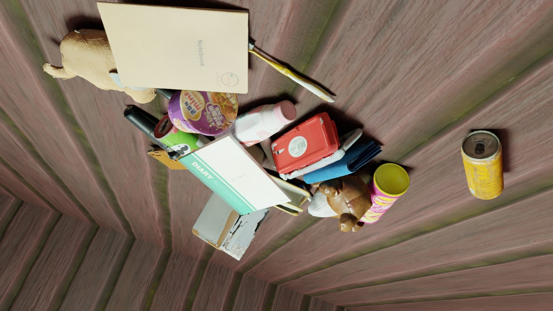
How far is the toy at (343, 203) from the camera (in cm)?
87.1
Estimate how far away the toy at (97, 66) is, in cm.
70.5
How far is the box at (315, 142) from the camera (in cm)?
77.8
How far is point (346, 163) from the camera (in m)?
0.75
